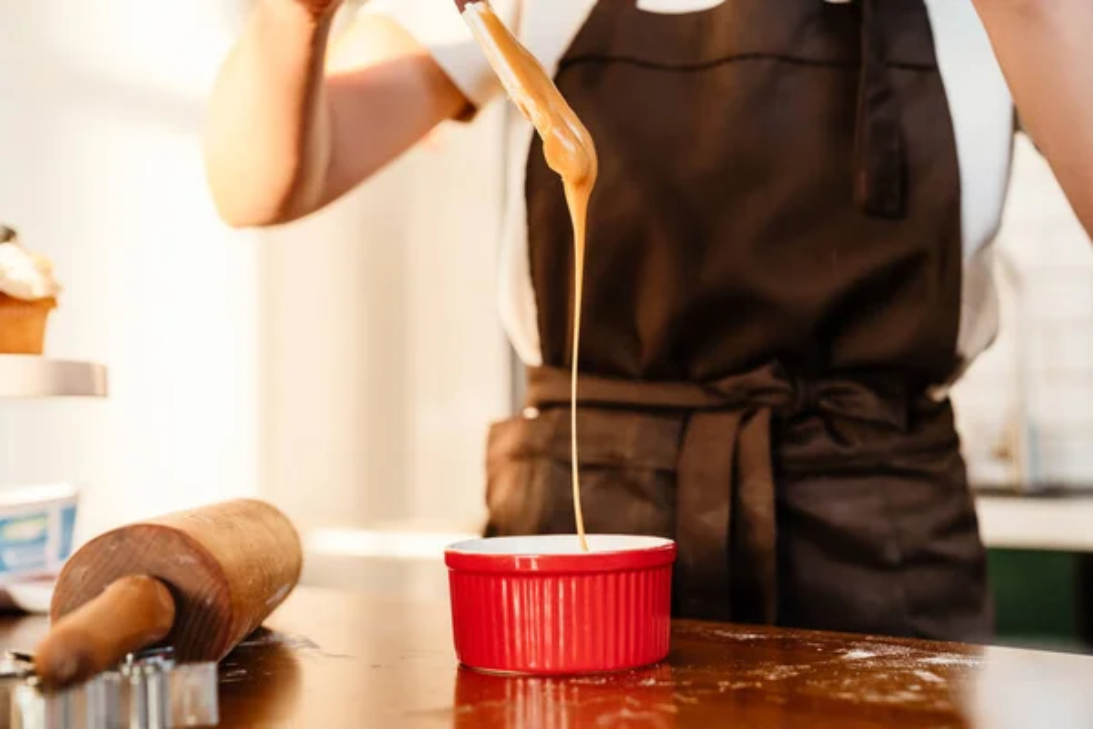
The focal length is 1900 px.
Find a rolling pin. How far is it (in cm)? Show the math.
Position in the image: (170, 589)
Endpoints: (35, 651), (297, 536)
Apparent size = √((297 - 35)² + (651 - 536)²) = 286 px
Actual size ≈ 13.7 cm
Distance from the camera = focal length × actual size / apparent size = 1900 × 13.7 / 286 = 91.0 cm
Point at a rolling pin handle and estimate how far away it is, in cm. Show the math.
Position in the image: (104, 631)
Endpoints: (37, 673), (170, 591)
Apparent size = √((170 - 37)² + (673 - 591)²) = 156 px
Actual size ≈ 6.7 cm
Distance from the camera = focal length × actual size / apparent size = 1900 × 6.7 / 156 = 81.6 cm
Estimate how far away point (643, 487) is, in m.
1.174
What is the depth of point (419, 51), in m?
1.292
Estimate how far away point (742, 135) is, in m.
1.195
